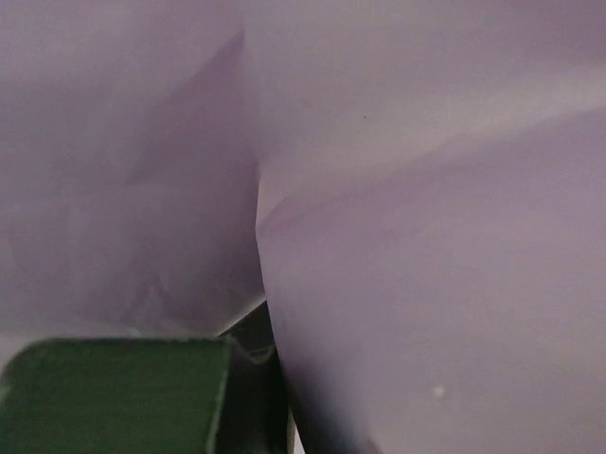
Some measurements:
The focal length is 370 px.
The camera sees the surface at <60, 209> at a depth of 5 in.
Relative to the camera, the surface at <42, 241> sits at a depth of 5 in.
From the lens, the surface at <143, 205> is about 5 in away.
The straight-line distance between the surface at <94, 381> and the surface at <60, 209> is 5 in.
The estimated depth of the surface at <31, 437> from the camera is 1 in.
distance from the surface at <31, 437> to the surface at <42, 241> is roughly 5 in
